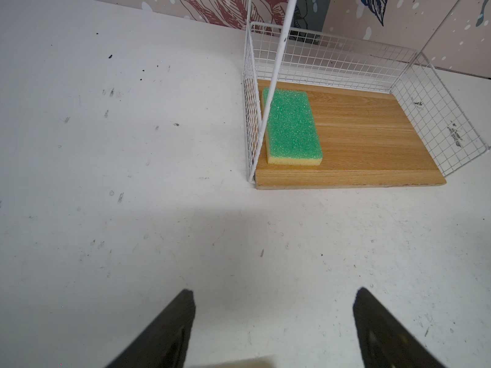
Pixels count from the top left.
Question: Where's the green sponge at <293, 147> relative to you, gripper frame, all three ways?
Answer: right by 28 millimetres, then up by 6 millimetres, then forward by 182 millimetres

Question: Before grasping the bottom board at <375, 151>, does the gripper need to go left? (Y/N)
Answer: N

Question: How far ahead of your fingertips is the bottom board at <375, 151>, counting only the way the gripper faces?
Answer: around 234 millimetres

